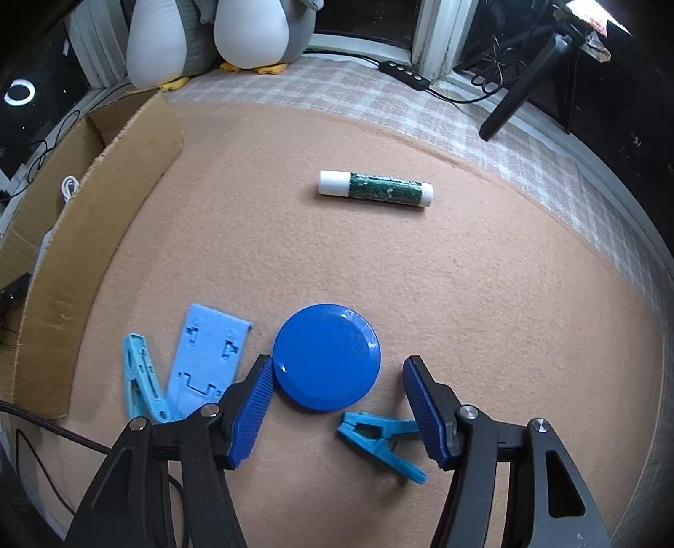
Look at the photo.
**Question:** Please tell me the depth of the spot at pixel column 409, row 170 as seen from the camera. In cm, please. Tell me briefly.
**Answer:** 16.8 cm.

**Question:** Checking: how far is the spot at pixel column 290, row 341 from my camera right now in cm? Tell me briefly.
**Answer:** Looks like 11.4 cm.

**Question:** Is the spot at pixel column 450, row 318 more than 20 cm from where the picture was taken?
**Answer:** No

**Question:** Quick check: how far is the spot at pixel column 450, row 318 from the spot at pixel column 370, row 284 in cm? Tell me briefly.
**Answer:** Estimated: 4.9 cm.

